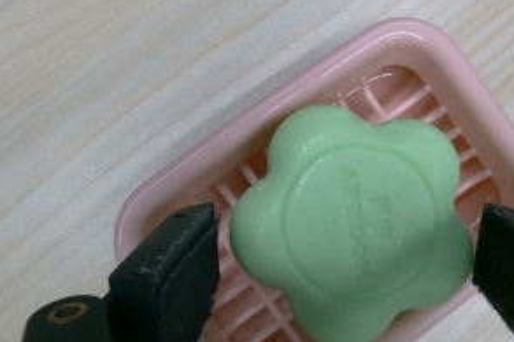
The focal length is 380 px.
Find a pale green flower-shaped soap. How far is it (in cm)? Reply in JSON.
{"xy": [351, 234], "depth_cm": 9.6}
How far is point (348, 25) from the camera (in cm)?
14.9
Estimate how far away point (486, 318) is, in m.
0.148
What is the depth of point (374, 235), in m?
0.096
